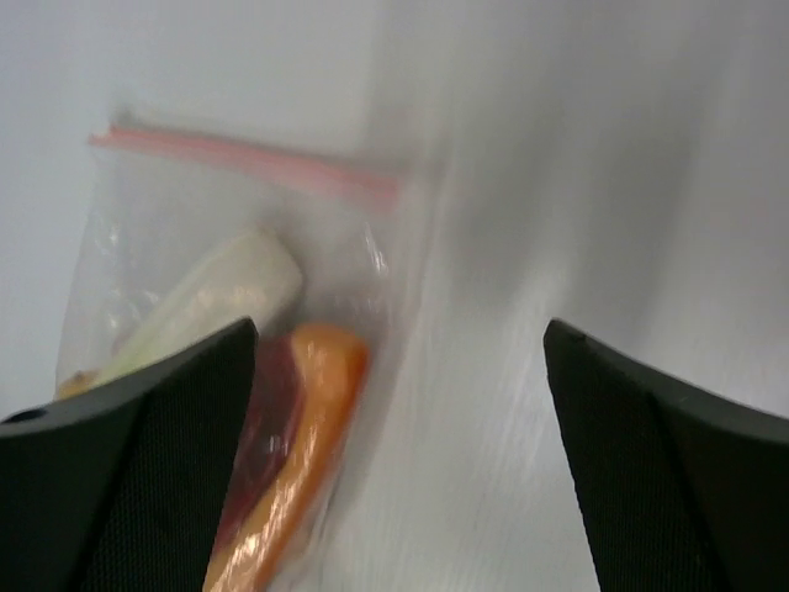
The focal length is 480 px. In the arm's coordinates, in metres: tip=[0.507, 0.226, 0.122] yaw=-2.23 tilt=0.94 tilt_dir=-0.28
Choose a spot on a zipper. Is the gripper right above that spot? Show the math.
Zipper: pixel (247, 164)
Spot straight below the gripper: (488, 324)
Error right in the picture ≈ -0.149 m
Error up in the picture ≈ 0.093 m
Picture right, in the arm's axes = (cos(yaw), sin(yaw)) = (cos(-2.23), sin(-2.23)) = (-0.612, -0.790)
Picture up, in the arm's axes = (-sin(yaw), cos(yaw)) = (0.790, -0.612)
Move = error right · picture right + error up · picture up = -0.149 · (-0.612, -0.790) + 0.093 · (0.790, -0.612) = (0.165, 0.061) m
Target = tip + move = (0.507, 0.226) + (0.165, 0.061) = (0.672, 0.287) m
Distance to move = √(0.165² + 0.061²) = 0.176 m
Lined up (within 0.02 m)? 0.176 ≥ 0.02, so no
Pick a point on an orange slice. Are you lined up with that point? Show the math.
Orange slice: pixel (301, 445)
Spot straight below the gripper: (488, 324)
Error right in the picture ≈ -0.079 m
Error up in the picture ≈ -0.057 m
Picture right, in the arm's axes = (cos(yaw), sin(yaw)) = (cos(-2.23), sin(-2.23)) = (-0.612, -0.790)
Picture up, in the arm's axes = (-sin(yaw), cos(yaw)) = (0.790, -0.612)
Move = error right · picture right + error up · picture up = -0.079 · (-0.612, -0.790) + (-0.057) · (0.790, -0.612) = (0.003, 0.097) m
Target = tip + move = (0.507, 0.226) + (0.003, 0.097) = (0.510, 0.323) m
Distance to move = √(0.003² + 0.097²) = 0.097 m
Lined up (within 0.02 m)? 0.097 ≥ 0.02, so no
